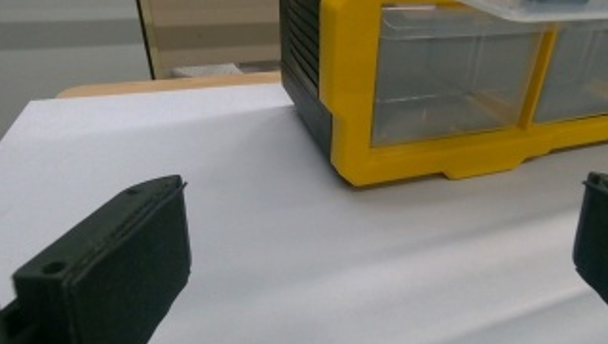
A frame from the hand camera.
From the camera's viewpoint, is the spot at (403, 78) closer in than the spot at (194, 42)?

yes

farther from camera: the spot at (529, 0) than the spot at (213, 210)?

no

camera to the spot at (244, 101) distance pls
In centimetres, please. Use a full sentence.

From where the picture was taken, the spot at (244, 101) is about 37.2 centimeters away.

